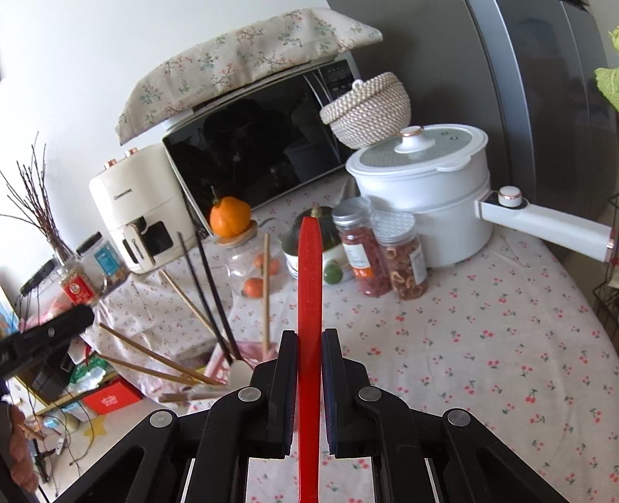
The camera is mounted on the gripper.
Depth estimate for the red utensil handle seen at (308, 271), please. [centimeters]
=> 12
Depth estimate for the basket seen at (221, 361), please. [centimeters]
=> 31
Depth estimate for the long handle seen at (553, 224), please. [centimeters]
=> 26
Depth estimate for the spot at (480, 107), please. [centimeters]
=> 48
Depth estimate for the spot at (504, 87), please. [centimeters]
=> 38
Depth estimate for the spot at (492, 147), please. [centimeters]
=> 51
